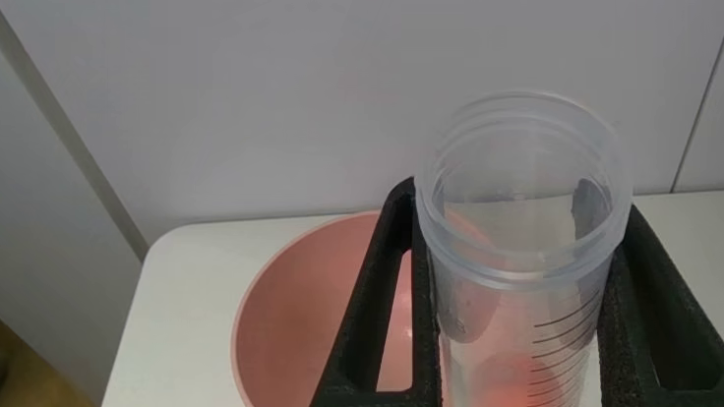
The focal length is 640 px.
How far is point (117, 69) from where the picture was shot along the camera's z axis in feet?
1.25

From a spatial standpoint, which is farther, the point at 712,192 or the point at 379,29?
the point at 712,192

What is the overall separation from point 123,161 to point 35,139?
0.165ft

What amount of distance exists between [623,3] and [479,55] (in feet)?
0.28

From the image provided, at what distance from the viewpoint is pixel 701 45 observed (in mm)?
353

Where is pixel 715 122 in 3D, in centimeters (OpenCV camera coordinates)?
(23.7, -5.5, 39.6)

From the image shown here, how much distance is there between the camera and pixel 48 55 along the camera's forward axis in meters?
0.38

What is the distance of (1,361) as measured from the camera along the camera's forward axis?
4.328ft

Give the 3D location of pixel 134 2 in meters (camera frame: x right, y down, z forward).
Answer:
(-0.115, -0.103, 0.349)

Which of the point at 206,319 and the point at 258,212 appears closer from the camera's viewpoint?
the point at 206,319

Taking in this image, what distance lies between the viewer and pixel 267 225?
18.82 inches

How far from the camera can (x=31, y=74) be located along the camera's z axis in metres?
0.39

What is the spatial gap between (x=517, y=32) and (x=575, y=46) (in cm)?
3.7

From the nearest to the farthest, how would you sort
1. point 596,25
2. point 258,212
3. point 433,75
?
point 596,25
point 433,75
point 258,212

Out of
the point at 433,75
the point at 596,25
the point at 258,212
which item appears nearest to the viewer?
the point at 596,25

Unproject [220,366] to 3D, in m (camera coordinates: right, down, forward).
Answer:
(-0.086, 0.102, 0.412)

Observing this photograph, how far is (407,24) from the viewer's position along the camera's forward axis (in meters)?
0.35

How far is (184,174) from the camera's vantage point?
1.466 feet

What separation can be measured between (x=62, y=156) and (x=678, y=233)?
41.8 cm

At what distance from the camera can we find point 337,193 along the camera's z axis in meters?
0.46

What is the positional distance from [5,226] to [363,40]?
0.31 meters

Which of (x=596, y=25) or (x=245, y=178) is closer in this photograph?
(x=596, y=25)

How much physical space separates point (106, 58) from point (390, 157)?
0.574 feet
